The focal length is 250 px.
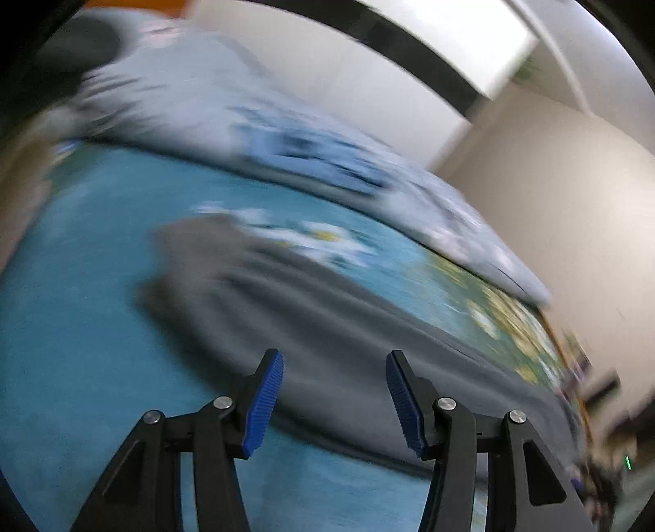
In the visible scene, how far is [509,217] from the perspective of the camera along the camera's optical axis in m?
2.012

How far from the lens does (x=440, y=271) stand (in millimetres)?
444

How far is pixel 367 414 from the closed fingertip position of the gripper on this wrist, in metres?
0.071

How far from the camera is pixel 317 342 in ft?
0.605

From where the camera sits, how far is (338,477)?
0.136 metres

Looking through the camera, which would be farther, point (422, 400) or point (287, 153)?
point (287, 153)

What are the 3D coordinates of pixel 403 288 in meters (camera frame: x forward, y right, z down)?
(0.336, 0.099, 0.001)

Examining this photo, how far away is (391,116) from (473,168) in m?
1.823

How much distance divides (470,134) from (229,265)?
3772mm

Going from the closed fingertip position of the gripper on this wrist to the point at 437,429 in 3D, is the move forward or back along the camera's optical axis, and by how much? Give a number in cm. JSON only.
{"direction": "back", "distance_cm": 6.4}

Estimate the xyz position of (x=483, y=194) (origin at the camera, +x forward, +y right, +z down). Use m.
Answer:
(2.350, 1.730, -1.063)

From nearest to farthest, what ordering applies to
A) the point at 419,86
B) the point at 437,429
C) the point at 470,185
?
the point at 437,429, the point at 419,86, the point at 470,185

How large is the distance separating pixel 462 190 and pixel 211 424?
3317mm

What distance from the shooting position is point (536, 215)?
172.7 centimetres

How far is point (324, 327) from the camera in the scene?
0.191 metres

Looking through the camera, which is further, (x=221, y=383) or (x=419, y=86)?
(x=419, y=86)

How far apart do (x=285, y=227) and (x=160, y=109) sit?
0.913 feet

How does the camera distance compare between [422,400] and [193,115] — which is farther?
[193,115]

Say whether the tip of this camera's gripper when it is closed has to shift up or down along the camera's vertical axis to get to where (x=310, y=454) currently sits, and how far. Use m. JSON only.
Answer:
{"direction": "down", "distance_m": 0.076}

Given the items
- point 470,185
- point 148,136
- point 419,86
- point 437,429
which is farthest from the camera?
point 470,185

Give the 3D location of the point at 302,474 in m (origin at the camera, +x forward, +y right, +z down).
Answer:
(0.128, -0.019, 0.120)

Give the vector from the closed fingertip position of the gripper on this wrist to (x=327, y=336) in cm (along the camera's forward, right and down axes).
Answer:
(5.9, -0.3, 0.2)

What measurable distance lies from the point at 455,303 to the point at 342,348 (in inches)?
11.24

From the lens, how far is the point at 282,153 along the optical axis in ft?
1.140

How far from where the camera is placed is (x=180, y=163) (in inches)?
10.84

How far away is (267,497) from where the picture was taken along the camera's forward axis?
0.109 m

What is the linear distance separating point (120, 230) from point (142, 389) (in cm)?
15.2
